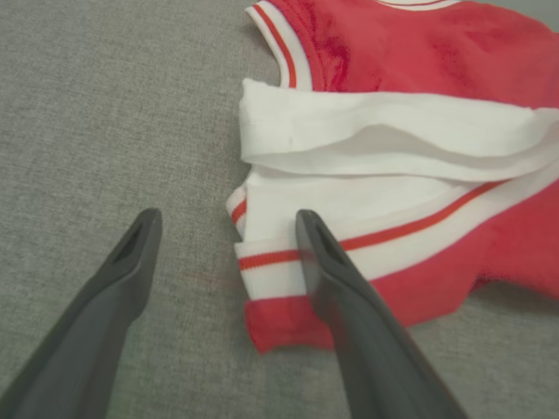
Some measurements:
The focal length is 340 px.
**Estimate the distance that separates the spot at pixel x=491, y=137 and the spot at pixel x=538, y=59.
A. 13 cm
B. 21 cm
C. 32 cm**
A

**Depth of the spot at pixel x=220, y=409 from the viewer?
A. 10 cm
B. 6 cm**
A

**How far does the camera sit from the spot at pixel x=412, y=393?
A. 6 cm
B. 3 cm**
A

**I'd like the distance from the camera to the spot at pixel x=420, y=244.
A. 19 cm
B. 12 cm**
B

**the depth at the spot at pixel x=491, y=137?
A. 20 cm
B. 14 cm
C. 31 cm**
B

**Guess how far the spot at pixel x=60, y=16 is from the lens.
A. 23 cm
B. 16 cm**
B

